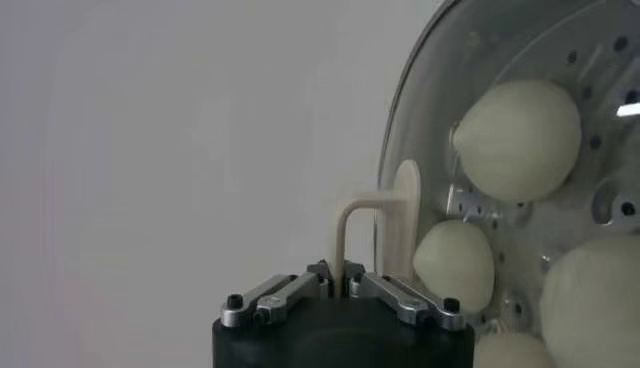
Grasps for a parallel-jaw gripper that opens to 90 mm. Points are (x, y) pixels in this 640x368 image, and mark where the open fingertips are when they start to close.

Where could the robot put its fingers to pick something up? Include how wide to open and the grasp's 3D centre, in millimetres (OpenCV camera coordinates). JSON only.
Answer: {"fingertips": [[510, 216], [528, 71]], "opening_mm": 90, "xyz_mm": [124, -24, 204]}

